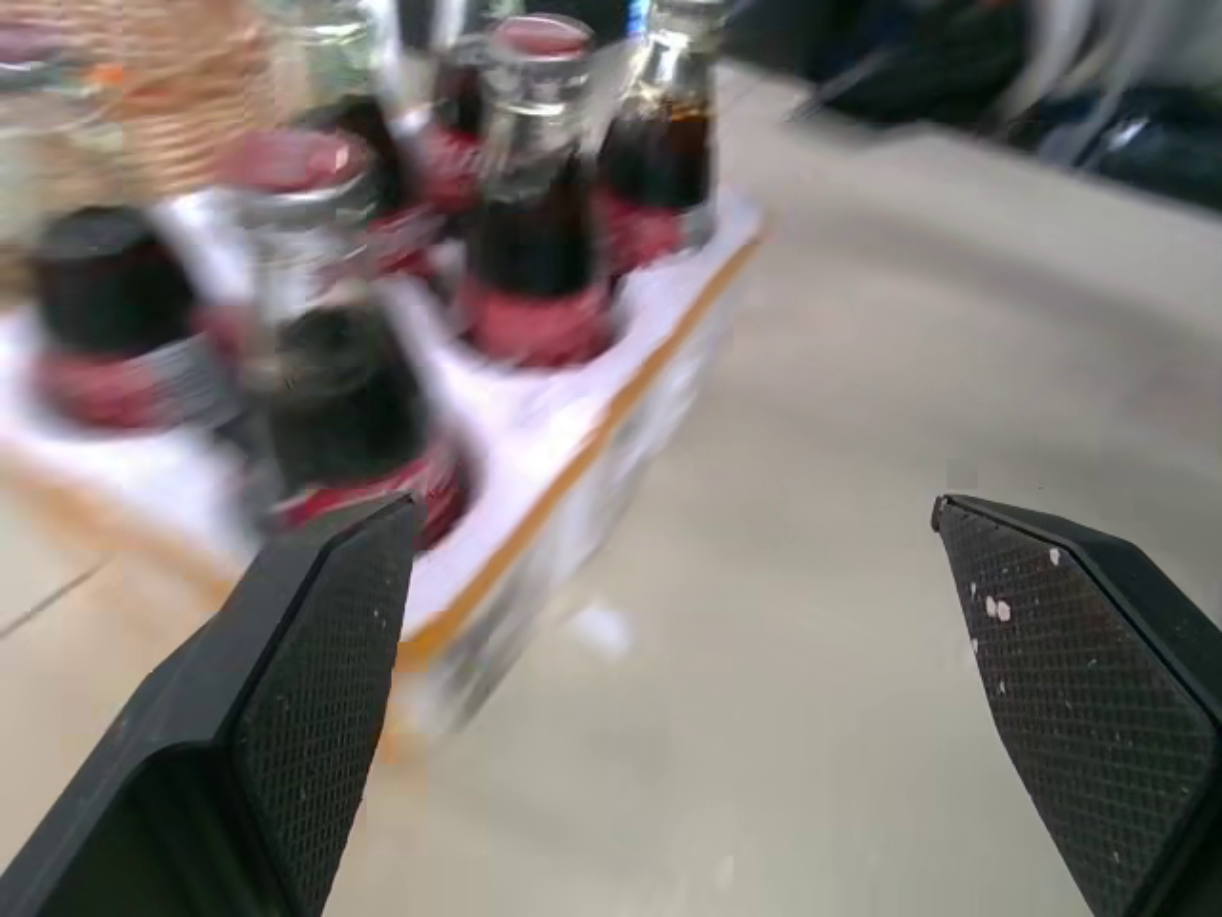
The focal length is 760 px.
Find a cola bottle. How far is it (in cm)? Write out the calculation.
Position in the image: (659, 148)
Opposite edges: (607, 135), (715, 141)
Span in pixels = sqrt((715 - 607)^2 + (141 - 135)^2) = 108 px
True span: about 4.0 cm
Depth = focal length * true span / span in pixels = 760 * 4.0 / 108 = 28.1 cm
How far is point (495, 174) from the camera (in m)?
0.212
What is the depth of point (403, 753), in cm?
24.1
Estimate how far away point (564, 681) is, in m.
0.264
